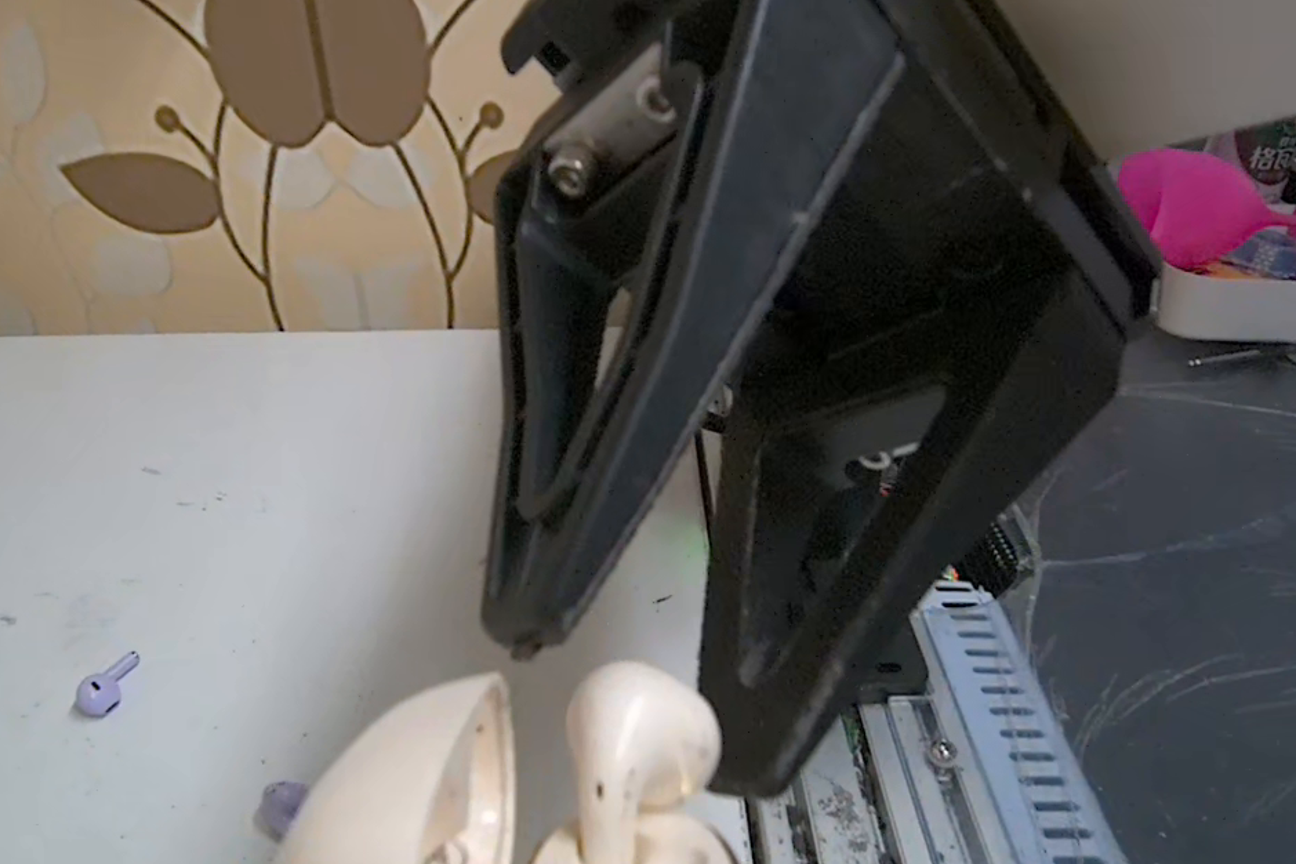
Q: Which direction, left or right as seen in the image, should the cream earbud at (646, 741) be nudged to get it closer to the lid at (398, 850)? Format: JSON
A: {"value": "left"}
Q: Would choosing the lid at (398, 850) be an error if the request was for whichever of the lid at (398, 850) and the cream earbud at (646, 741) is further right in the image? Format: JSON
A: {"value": "yes"}
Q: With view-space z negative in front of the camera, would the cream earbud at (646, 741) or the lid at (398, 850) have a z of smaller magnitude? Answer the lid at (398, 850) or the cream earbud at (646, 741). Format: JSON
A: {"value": "the lid"}
